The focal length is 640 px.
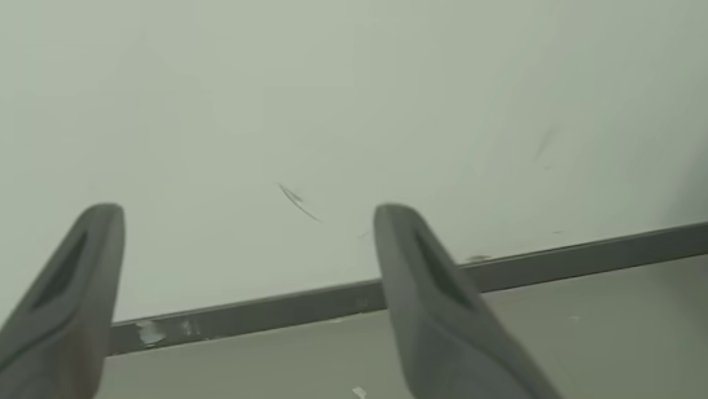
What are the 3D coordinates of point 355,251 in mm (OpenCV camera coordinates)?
(-1, 55, 694)

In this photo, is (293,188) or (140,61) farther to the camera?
(293,188)

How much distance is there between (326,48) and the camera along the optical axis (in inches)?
21.85

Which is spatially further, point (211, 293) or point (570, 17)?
point (211, 293)

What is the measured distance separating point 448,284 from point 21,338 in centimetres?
5.7

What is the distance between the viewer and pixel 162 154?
0.590 metres

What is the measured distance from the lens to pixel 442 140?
630 millimetres

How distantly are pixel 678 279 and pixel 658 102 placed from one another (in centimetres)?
21.0

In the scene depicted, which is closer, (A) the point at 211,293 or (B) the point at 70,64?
(B) the point at 70,64

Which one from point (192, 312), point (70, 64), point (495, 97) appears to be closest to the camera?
point (70, 64)

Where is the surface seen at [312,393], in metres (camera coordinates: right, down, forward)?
(-0.043, 0.192, 0.654)

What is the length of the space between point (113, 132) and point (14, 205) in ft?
0.444

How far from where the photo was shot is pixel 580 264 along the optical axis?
746 millimetres

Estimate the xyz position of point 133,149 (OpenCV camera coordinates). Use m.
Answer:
(-0.209, -0.046, 0.582)

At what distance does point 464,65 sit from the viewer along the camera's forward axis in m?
0.586

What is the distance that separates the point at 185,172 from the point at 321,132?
5.45 inches

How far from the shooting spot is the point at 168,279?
2.229 ft

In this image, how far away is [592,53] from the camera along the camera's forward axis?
59.9 centimetres

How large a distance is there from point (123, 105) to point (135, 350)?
304 mm

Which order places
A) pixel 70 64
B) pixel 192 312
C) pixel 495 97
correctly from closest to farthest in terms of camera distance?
1. pixel 70 64
2. pixel 495 97
3. pixel 192 312

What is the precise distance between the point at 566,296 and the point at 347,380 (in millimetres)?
256

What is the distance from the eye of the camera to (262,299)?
716mm

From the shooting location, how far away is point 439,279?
0.095 m
